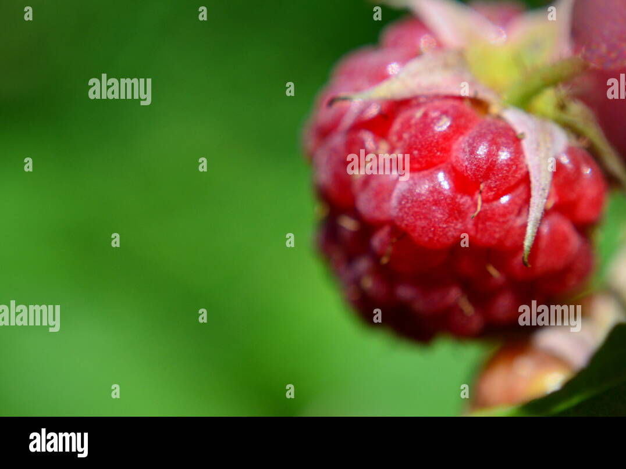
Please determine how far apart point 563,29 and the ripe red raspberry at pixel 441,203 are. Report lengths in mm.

About 14 millimetres.

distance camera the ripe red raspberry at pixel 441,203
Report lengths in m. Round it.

Around 0.07 metres.

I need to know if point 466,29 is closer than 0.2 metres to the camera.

Yes.

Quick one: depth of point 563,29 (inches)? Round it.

I'd say 3 inches.

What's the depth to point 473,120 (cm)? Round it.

I'd say 7 centimetres.

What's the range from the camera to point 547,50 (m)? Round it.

I'd estimate 0.08 metres.

